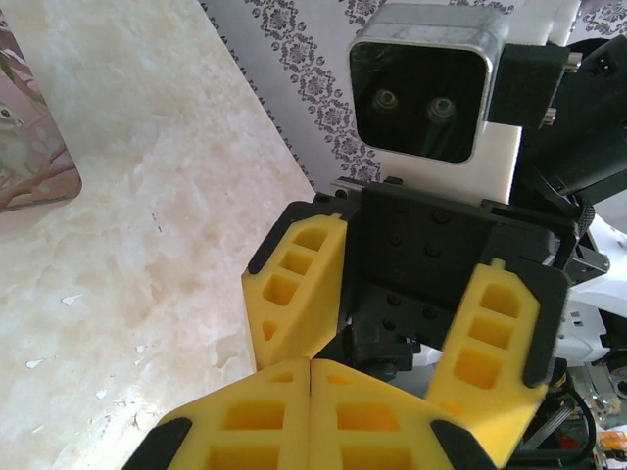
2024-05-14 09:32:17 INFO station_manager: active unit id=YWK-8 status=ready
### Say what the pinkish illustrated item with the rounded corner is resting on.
A cream marbled surface

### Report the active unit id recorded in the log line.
The active unit id is YWK-8.

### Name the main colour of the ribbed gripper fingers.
Yellow

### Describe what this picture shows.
A wrist-camera view shows yellow and black gripper fingers in front of another robot gripper with a camera mounted on it, beside a cream marbled surface with a pinkish illustrated item at its left edge.

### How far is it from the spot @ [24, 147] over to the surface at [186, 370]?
23.4 cm

